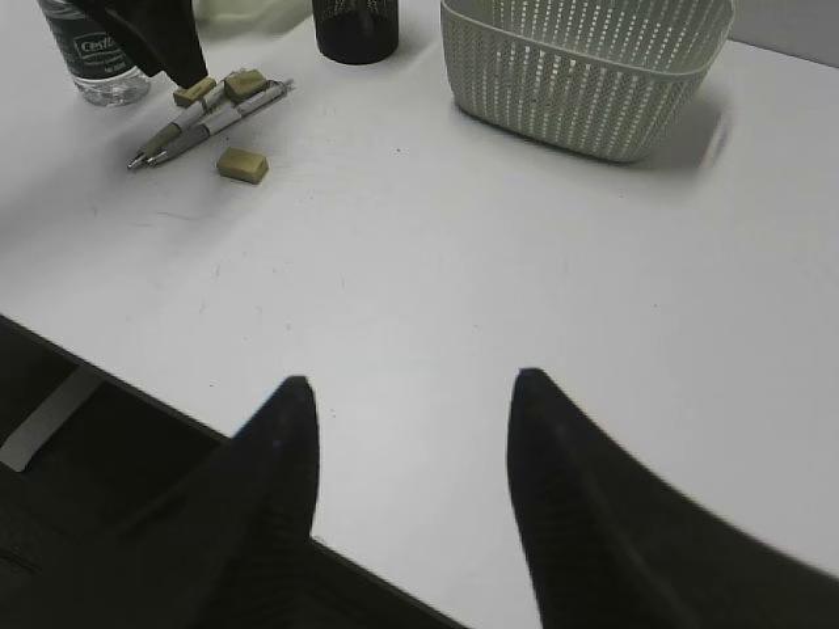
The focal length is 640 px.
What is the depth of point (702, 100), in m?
0.564
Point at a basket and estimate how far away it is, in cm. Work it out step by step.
Position in the image: (590, 66)
Opposite edges: (448, 81), (703, 81)
Size in pixels = 703 - 448 = 255 px
True size ~ 19.2 cm
Depth = focal length * true size / size in pixels = 640 * 19.2 / 255 = 48.2 cm
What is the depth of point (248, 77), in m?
0.555
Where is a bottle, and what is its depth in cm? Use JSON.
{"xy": [92, 53], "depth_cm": 51.4}
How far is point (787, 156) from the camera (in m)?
0.518
